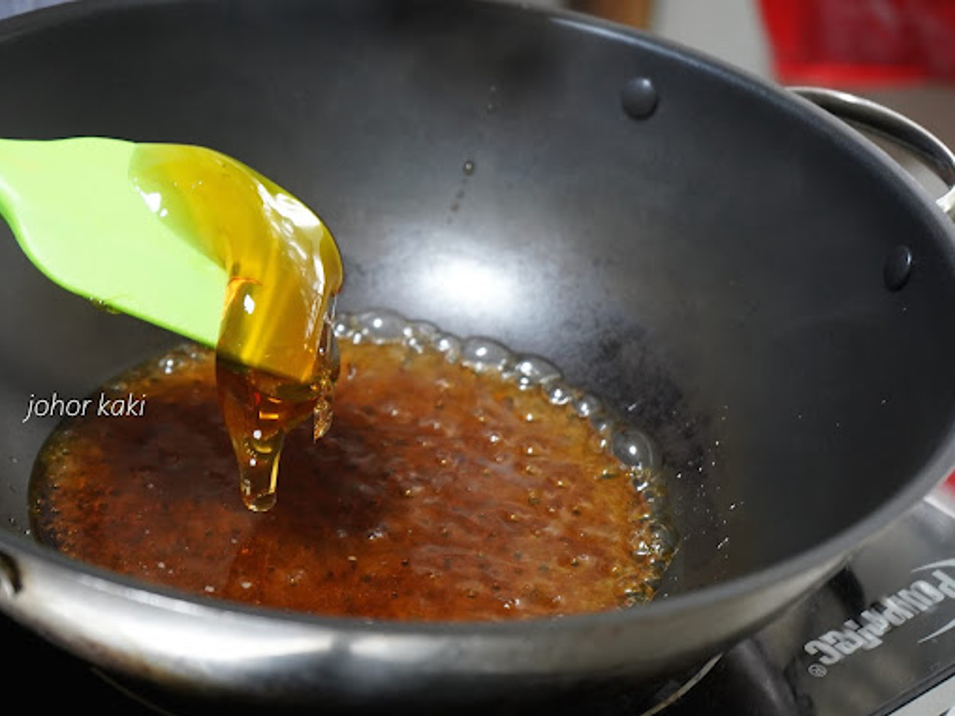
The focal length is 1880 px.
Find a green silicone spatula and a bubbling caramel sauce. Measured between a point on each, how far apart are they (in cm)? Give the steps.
Green silicone spatula: pixel (53, 209), depth ≈ 54.0 cm
Bubbling caramel sauce: pixel (369, 493), depth ≈ 59.4 cm
Difference across the image ≈ 12.4 cm
Depth difference = 59.4 - 54.0 = 5.4 cm
Straight-line distance = sqrt(difference across the image^2 + depth difference^2) = sqrt(12.4^2 + 5.4^2) = 13.5 cm
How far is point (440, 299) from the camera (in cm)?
66.9
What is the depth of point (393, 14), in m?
0.631
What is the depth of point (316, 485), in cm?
59.5
